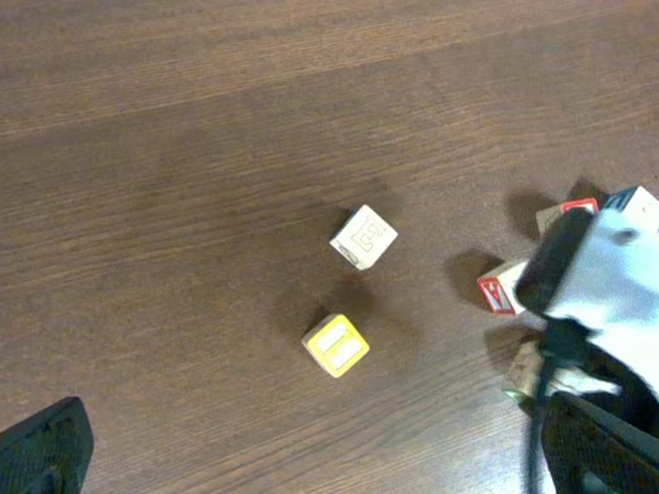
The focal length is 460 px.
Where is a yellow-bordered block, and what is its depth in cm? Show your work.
Position in the image: (336, 343)
Opposite edges: (319, 325), (352, 364)
Span in the image = √((352 − 319)² + (364 − 325)²) = 51 px
Physical span ≈ 3.3 cm
Distance = focal length × physical span ÷ span in the image = 460 × 3.3 ÷ 51 = 29.8 cm
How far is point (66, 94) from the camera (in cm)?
31.3
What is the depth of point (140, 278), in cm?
30.7
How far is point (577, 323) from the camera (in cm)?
16.4
